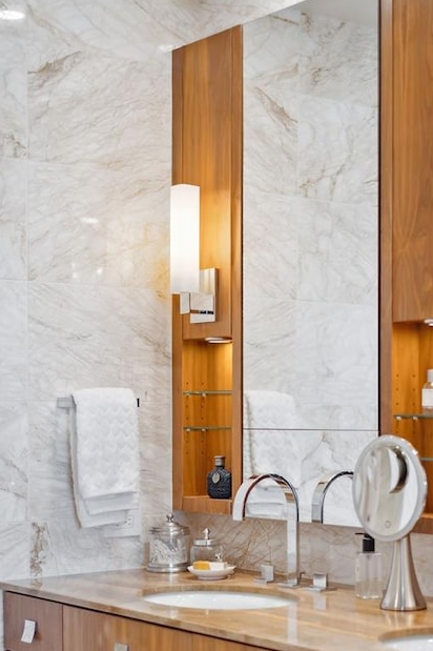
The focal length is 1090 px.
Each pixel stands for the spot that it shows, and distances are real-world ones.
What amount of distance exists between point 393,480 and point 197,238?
108 cm

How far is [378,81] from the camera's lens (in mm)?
2557

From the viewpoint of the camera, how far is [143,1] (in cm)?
318

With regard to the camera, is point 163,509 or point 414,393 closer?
point 414,393

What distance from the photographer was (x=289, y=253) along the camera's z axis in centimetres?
281

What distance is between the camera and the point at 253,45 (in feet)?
9.71

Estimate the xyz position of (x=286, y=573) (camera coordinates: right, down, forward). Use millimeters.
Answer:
(180, 641, 2794)

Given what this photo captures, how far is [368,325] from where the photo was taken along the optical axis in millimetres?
2564

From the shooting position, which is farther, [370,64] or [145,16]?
[145,16]

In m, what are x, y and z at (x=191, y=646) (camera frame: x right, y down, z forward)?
(-0.05, 0.67, 2.24)

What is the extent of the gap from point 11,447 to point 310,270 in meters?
0.89

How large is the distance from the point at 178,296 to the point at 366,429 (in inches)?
32.8

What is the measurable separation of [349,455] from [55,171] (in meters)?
1.11

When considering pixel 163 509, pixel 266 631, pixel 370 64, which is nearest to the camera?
pixel 266 631

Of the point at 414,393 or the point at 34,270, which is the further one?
the point at 34,270

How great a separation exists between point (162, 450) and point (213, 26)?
4.06ft

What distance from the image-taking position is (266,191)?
2894mm

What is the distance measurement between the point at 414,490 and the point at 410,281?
501 millimetres

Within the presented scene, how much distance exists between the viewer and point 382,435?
2.45 m

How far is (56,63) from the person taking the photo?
299 cm

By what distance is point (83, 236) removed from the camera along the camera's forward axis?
301 centimetres

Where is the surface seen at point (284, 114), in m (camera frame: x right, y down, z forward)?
(0.18, -0.55, 2.85)

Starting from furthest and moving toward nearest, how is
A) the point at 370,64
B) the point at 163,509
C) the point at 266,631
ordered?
the point at 163,509 → the point at 370,64 → the point at 266,631
